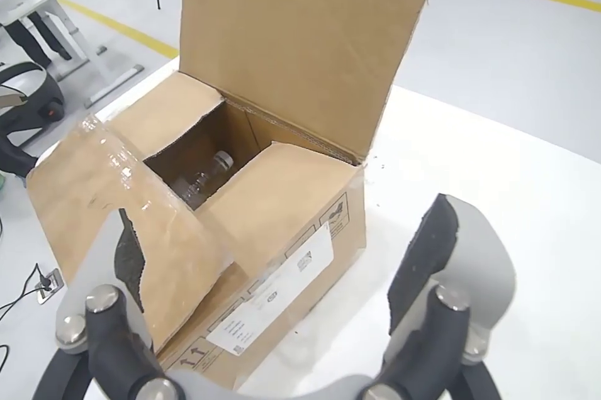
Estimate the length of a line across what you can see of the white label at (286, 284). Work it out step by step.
Real size ~ 12.6 cm
Endpoints: (221, 347), (331, 241)
Size in the image = sqrt((331 - 221)**2 + (347 - 241)**2) = 153 px
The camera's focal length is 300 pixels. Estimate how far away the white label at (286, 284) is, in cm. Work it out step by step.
Distance = focal length * real size / size in the image = 300 * 12.6 / 153 = 24.7 cm
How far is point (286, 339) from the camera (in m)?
0.33
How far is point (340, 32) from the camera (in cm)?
23.5
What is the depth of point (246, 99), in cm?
33.4
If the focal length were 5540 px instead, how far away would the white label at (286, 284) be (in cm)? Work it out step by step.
Distance = focal length * real size / size in the image = 5540 * 12.6 / 153 = 456.2 cm
